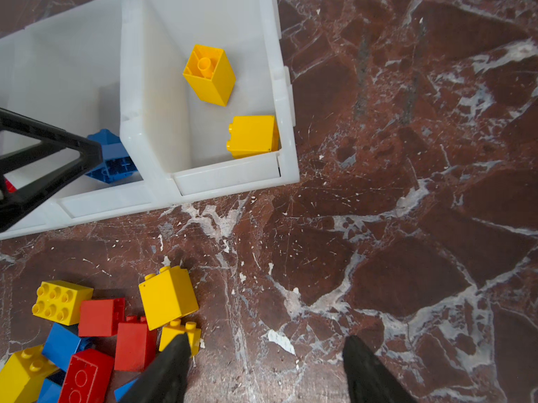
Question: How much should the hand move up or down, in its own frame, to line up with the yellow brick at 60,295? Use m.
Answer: Move 0.093m down.

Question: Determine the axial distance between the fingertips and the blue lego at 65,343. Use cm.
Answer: Approx. 9.3cm.

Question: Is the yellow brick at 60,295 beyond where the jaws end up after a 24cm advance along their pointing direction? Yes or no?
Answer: No

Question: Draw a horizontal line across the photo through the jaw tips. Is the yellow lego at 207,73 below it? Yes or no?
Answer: No.

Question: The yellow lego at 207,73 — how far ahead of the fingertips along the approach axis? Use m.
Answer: Approx. 0.195m.

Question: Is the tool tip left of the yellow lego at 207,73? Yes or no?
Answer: No

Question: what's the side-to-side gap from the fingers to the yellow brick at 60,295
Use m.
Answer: Probably 0.203m left.

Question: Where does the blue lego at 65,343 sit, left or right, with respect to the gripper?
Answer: Left.

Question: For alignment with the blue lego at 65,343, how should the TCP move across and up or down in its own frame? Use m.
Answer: Shift 0.193m left and 0.127m down.

